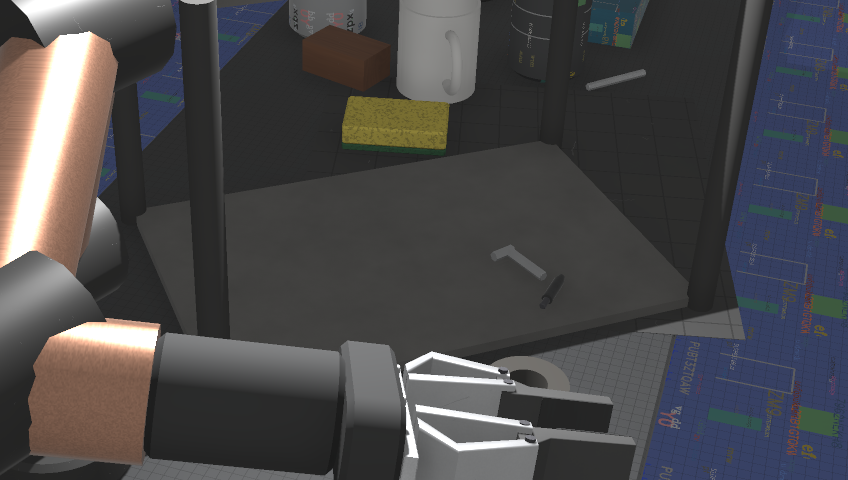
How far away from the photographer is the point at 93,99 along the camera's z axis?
67.2 cm

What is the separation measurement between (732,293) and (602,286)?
0.109m

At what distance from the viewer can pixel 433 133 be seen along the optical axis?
128.3cm

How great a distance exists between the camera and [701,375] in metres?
2.261

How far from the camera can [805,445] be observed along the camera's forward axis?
212.9cm

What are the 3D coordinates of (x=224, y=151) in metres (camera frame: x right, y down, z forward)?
(-0.185, -0.082, 1.286)

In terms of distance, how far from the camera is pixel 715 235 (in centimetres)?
106.7

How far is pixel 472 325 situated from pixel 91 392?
540 millimetres

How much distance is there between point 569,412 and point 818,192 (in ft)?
7.436

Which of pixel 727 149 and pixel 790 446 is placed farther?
pixel 790 446

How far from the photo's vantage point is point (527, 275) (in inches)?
44.23

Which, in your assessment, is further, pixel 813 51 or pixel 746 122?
pixel 813 51

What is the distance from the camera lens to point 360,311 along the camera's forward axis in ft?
3.519

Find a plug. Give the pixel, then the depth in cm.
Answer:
(552, 291), 109.2 cm

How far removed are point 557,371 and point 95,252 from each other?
13.83 inches

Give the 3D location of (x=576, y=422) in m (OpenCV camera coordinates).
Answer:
(0.069, 0.082, 0.624)

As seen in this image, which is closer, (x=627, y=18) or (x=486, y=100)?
(x=486, y=100)

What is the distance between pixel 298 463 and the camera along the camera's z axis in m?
0.575
